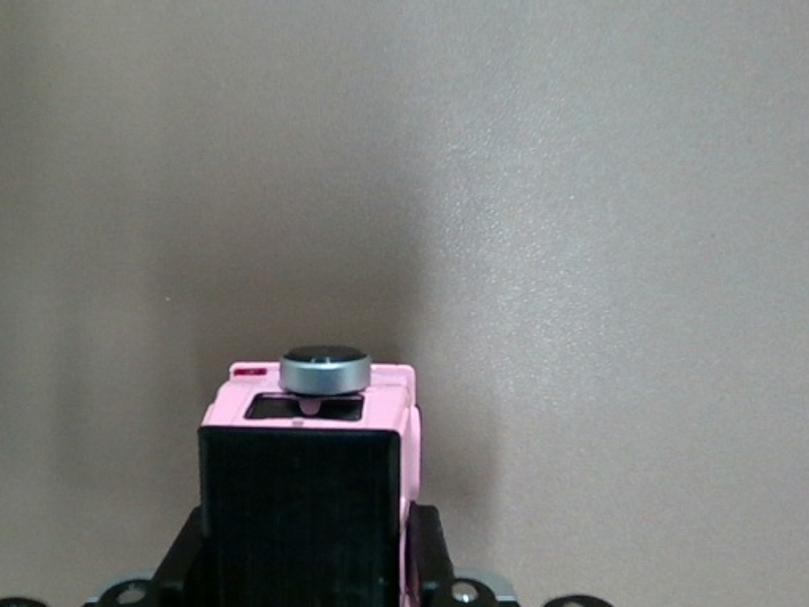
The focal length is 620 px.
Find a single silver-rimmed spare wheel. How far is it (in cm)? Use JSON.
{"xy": [327, 370], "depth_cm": 13.1}
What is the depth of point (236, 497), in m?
0.124
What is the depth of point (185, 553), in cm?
13.5
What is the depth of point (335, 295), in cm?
17.1
